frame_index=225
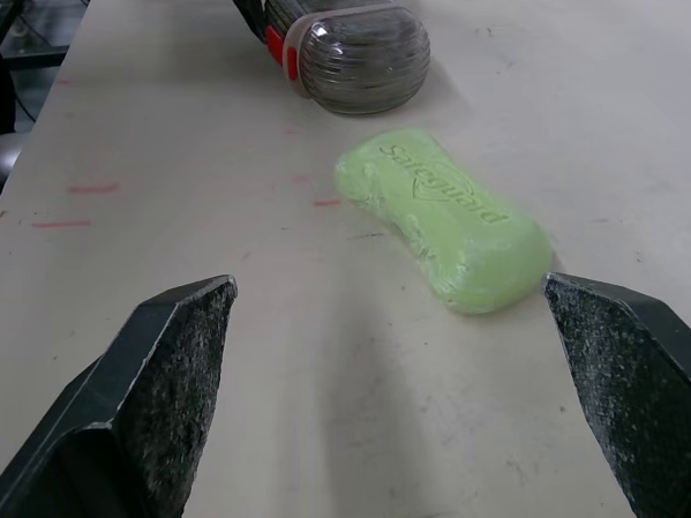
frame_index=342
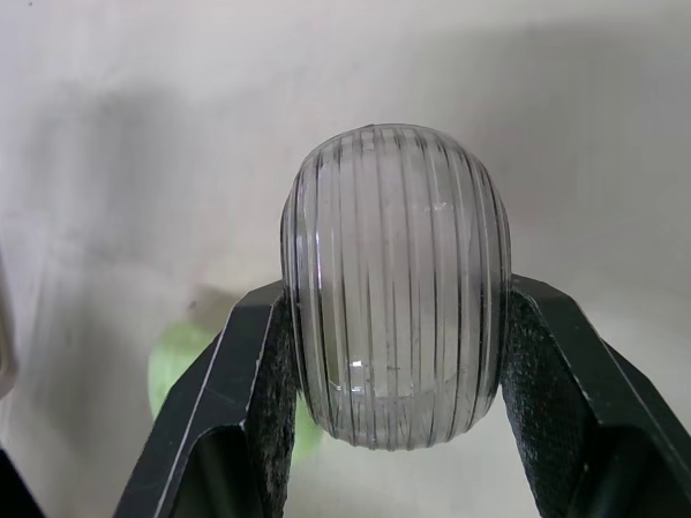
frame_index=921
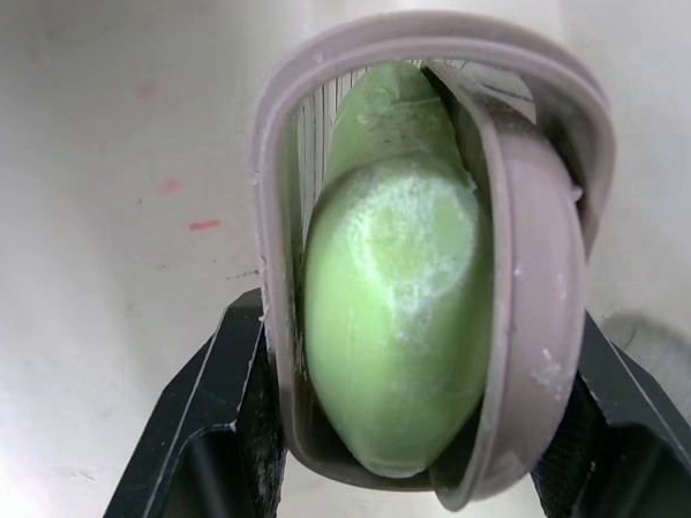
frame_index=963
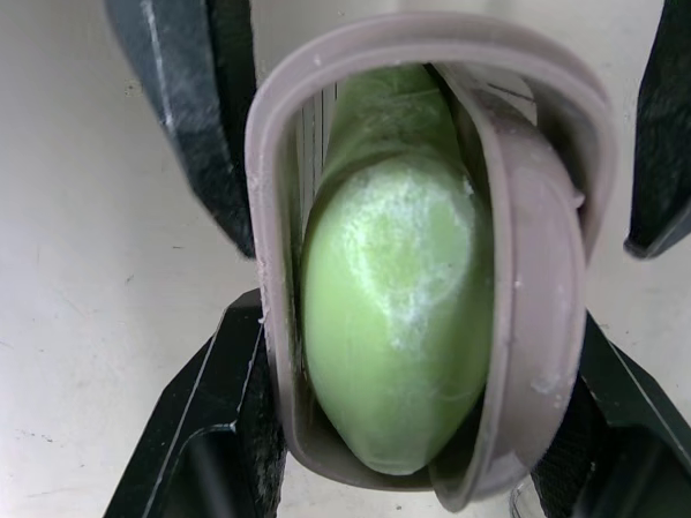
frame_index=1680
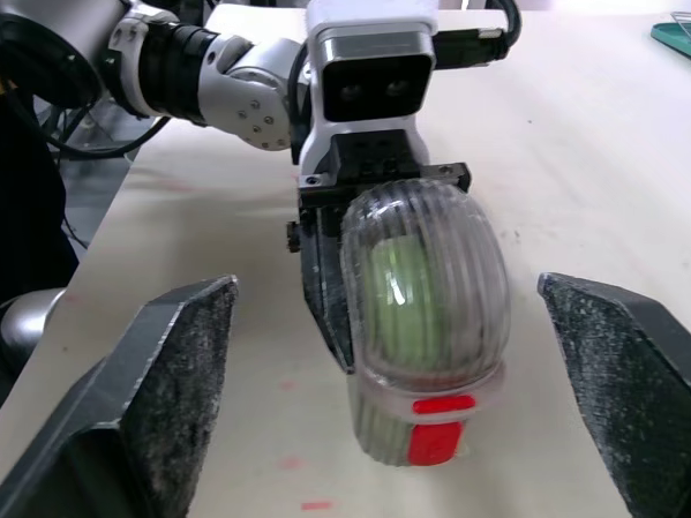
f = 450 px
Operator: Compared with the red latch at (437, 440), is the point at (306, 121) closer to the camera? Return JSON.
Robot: {"answer": false}
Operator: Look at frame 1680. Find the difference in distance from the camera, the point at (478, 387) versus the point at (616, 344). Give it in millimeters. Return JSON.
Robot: {"answer_mm": 54}
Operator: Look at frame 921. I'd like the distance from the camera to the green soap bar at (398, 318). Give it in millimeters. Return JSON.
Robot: {"answer_mm": 54}
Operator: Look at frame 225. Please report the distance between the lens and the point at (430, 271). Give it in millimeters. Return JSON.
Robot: {"answer_mm": 160}
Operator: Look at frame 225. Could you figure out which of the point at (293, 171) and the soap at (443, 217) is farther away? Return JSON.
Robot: {"answer": "point at (293, 171)"}
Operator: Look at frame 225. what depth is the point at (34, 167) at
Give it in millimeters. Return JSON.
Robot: {"answer_mm": 197}
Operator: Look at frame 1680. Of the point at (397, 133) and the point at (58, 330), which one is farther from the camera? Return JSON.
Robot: {"answer": "point at (58, 330)"}
